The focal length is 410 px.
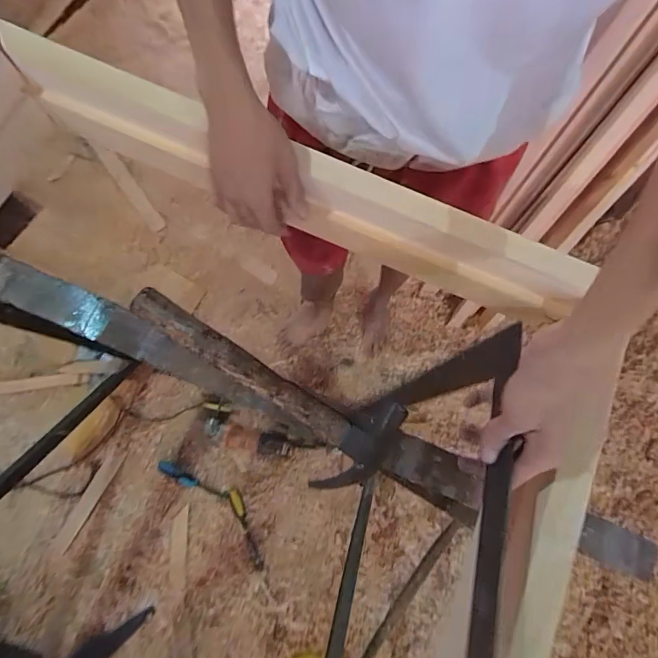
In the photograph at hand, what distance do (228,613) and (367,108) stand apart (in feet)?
4.255

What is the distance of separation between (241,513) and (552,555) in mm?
1000

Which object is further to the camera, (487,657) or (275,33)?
(275,33)

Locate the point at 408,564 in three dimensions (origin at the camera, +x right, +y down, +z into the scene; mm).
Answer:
(231, 687, 1202)

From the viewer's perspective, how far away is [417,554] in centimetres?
120.5

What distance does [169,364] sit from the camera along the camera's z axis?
0.485m

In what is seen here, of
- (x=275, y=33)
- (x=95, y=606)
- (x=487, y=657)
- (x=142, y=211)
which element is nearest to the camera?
(x=487, y=657)

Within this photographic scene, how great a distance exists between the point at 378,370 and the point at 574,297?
0.920 metres

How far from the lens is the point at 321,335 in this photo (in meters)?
1.342

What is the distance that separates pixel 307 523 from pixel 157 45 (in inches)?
73.14

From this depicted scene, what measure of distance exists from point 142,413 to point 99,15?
1.468 meters

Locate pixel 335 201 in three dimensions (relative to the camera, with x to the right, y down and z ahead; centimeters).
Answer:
(0.7, -14.0, 45.2)

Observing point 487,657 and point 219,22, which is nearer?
point 487,657

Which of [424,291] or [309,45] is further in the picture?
[424,291]

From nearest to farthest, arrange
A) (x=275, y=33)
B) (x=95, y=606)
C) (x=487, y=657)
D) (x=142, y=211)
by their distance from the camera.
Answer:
(x=487, y=657) → (x=275, y=33) → (x=95, y=606) → (x=142, y=211)

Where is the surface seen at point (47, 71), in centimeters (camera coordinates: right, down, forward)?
(-31.9, -29.2, 46.7)

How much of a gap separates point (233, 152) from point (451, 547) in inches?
47.71

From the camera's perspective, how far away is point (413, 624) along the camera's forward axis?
3.843 ft

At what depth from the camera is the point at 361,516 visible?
1.052m

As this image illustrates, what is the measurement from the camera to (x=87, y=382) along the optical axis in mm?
1249

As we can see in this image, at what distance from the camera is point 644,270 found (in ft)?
0.958

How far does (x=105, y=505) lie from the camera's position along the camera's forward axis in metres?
1.211

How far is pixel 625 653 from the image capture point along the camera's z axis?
1094 millimetres
